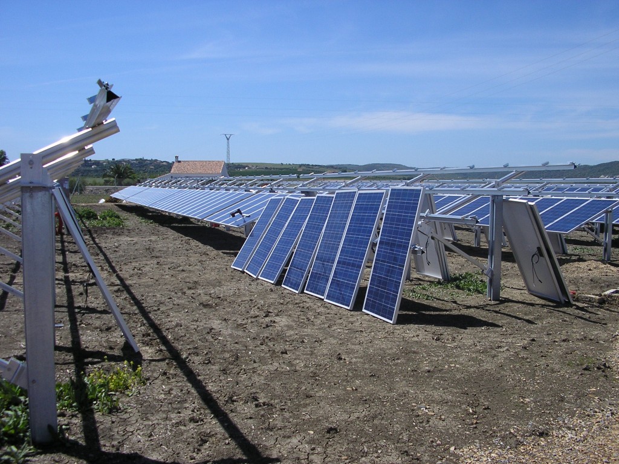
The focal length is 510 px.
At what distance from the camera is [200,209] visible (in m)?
20.9

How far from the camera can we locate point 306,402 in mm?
5332

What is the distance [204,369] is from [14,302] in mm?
5372

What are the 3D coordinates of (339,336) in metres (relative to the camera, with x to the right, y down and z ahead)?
(0.45, 1.57, 7.62)

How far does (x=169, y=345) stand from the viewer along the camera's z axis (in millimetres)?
7098

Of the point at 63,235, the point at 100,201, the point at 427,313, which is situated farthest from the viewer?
the point at 100,201

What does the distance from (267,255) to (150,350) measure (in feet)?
19.5

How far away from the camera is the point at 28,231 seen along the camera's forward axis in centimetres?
423

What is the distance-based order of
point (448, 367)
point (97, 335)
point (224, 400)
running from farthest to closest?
1. point (97, 335)
2. point (448, 367)
3. point (224, 400)

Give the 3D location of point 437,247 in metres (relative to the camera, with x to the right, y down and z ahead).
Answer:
(3.04, 0.36, 12.03)

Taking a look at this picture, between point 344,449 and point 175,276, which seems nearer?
point 344,449

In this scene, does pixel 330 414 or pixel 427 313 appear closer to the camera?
pixel 330 414

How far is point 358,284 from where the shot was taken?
9289 mm

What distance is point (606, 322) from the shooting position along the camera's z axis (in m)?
8.44

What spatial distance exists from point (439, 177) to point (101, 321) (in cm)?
2615

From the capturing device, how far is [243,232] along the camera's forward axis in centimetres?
2298

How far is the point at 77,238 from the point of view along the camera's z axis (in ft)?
21.2

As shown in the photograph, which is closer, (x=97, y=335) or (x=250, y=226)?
(x=97, y=335)

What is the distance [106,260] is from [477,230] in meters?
13.0

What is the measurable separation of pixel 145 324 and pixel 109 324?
1.89 ft

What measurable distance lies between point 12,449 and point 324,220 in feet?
27.0

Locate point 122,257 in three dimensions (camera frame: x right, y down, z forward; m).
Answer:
(-5.67, 0.78, 15.42)

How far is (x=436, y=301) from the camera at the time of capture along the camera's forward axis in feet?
32.6
